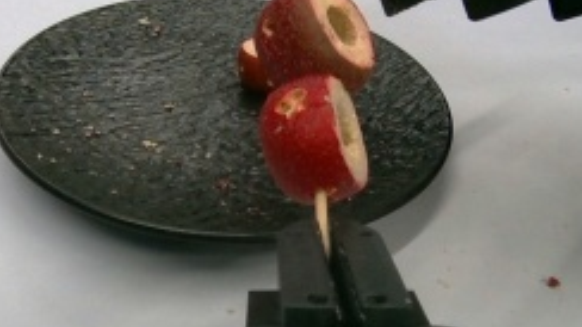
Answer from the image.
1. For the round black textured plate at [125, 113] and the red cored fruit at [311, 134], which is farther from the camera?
the round black textured plate
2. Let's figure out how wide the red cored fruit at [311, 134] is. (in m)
0.021 m
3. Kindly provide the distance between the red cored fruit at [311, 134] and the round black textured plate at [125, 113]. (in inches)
6.3 in
